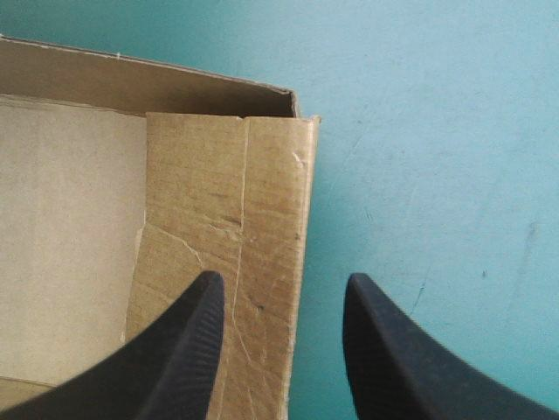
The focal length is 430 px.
What depth would a depth sensor at the camera report for pixel (425, 383)? Tell me briefly.
Approximately 7 centimeters.
Checking: how far is pixel (525, 106) from pixel (425, 383)? Tell me briefly.
I get 23 centimeters.
How far away does pixel (525, 106) sit from the point where this was shot? Tell me briefly.
Pixel (525, 106) sits about 25 centimeters away.
Determine whether pixel (316, 272) or pixel (446, 406) is closer to the camera. Tell me briefly.
Pixel (446, 406), by the look of it.
Report the depth value at pixel (80, 327). Tell me briefly.
Maybe 26 centimeters.
Give the depth of pixel (215, 319) relative to the camera. Tell me briefly.
11 centimeters, roughly.
